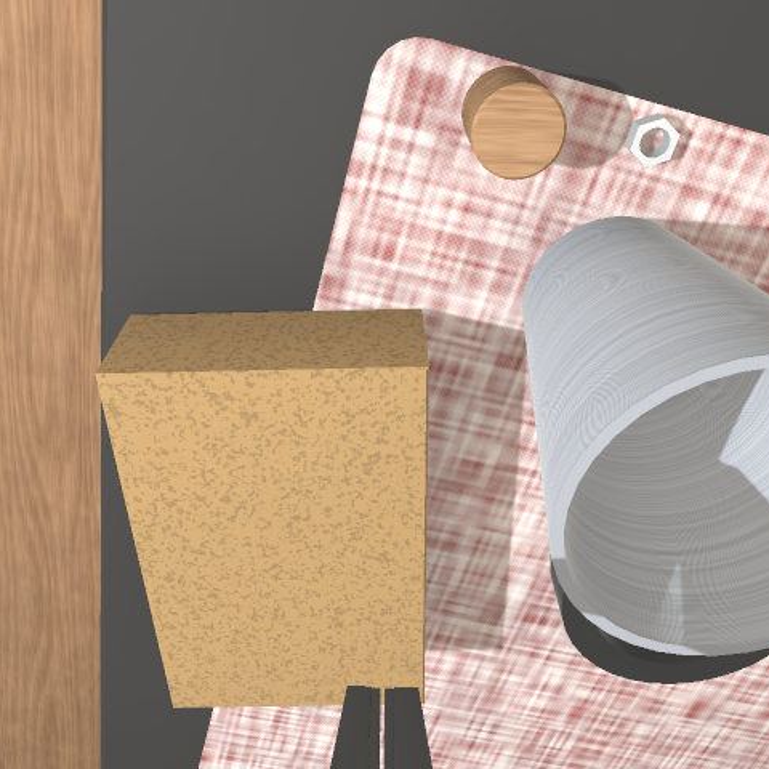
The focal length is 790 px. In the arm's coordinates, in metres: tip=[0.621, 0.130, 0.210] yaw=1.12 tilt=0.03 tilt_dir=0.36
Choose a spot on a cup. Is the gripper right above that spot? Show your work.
Cup: pixel (720, 463)
Going straight down, the gripper lands at: (378, 377)
Offset right in the picture: about 0.100 m
Offset up in the picture: about -0.018 m
Picture right, in the arm's axes = (cos(yaw), sin(yaw)) = (cos(1.12), sin(1.12)) = (0.436, 0.900)
Picture up, in the arm's axes = (-sin(yaw), cos(yaw)) = (-0.900, 0.436)
Move = offset right * picture right + offset up * picture up = 0.100 * (0.436, 0.900) + (-0.018) * (-0.900, 0.436) = (0.060, 0.082) m
Goal = tip + move = (0.621, 0.130) + (0.060, 0.082) = (0.681, 0.212) m
Distance to move = sqrt(0.060^2 + 0.082^2) = 0.102 m
Lined up (within 0.02 m)? 0.102 >= 0.02, so no
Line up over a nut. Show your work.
Nut: pixel (662, 149)
Going straight down, the gripper lands at: (378, 377)
Offset right in the picture: about 0.086 m
Offset up in the picture: about 0.058 m
Picture right, in the arm's axes = (cos(yaw), sin(yaw)) = (cos(1.12), sin(1.12)) = (0.436, 0.900)
Picture up, in the arm's axes = (-sin(yaw), cos(yaw)) = (-0.900, 0.436)
Move = offset right * picture right + offset up * picture up = 0.086 * (0.436, 0.900) + 0.058 * (-0.900, 0.436) = (-0.015, 0.103) m
Goal = tip + move = (0.621, 0.130) + (-0.015, 0.103) = (0.606, 0.233) m
Distance to move = sqrt((-0.015)^2 + 0.103^2) = 0.104 m
Lined up before moving (within 0.02 m)? 0.104 >= 0.02, so no
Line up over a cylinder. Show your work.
Cylinder: pixel (513, 122)
Going straight down, the gripper lands at: (378, 377)
Offset right in the picture: about 0.036 m
Offset up in the picture: about 0.072 m
Picture right, in the arm's axes = (cos(yaw), sin(yaw)) = (cos(1.12), sin(1.12)) = (0.436, 0.900)
Picture up, in the arm's axes = (-sin(yaw), cos(yaw)) = (-0.900, 0.436)
Move = offset right * picture right + offset up * picture up = 0.036 * (0.436, 0.900) + 0.072 * (-0.900, 0.436) = (-0.049, 0.064) m
Goal = tip + move = (0.621, 0.130) + (-0.049, 0.064) = (0.572, 0.194) m
Distance to move = sqrt((-0.049)^2 + 0.064^2) = 0.081 m
Lined up before moving (within 0.02 m)? 0.081 >= 0.02, so no
